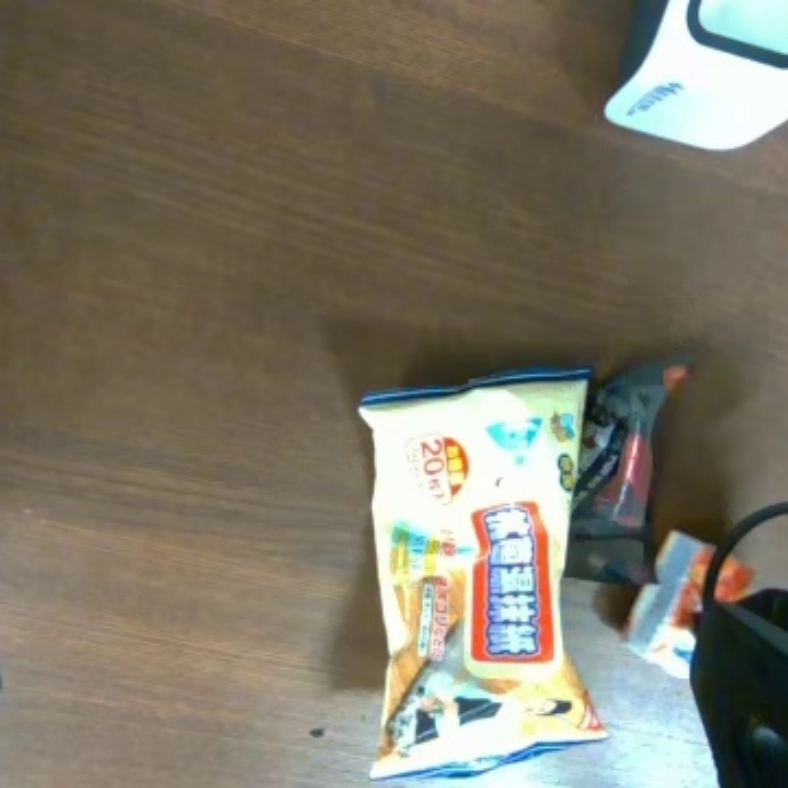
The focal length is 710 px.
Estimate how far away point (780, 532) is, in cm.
44.3
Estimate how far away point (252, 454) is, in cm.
39.4
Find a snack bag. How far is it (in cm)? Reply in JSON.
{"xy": [487, 703], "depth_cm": 35.8}
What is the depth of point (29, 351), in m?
0.374
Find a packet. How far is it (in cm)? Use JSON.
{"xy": [613, 539], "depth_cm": 40.3}
